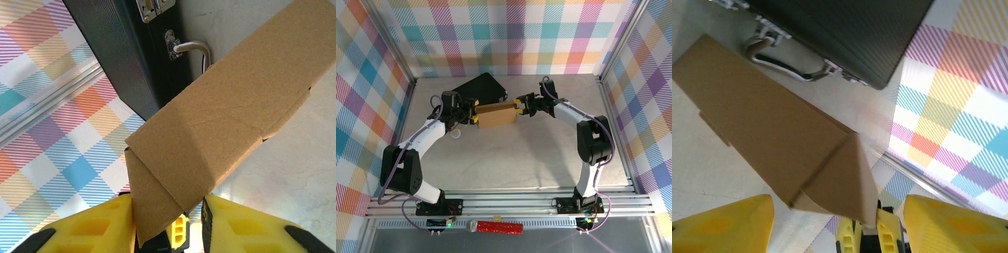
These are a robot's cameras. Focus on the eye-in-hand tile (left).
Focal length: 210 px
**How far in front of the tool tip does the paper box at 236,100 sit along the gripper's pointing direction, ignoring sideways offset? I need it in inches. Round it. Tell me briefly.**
1 inch along the approach axis.

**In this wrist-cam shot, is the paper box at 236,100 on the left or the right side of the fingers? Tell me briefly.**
For the paper box at 236,100, it's right.

